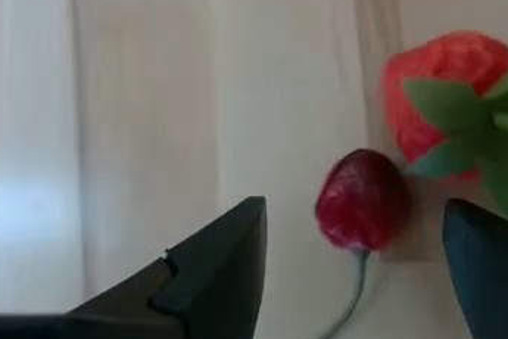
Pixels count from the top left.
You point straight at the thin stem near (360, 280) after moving 0.002m right and 0.021m down.
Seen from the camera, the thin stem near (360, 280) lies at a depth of 0.121m.
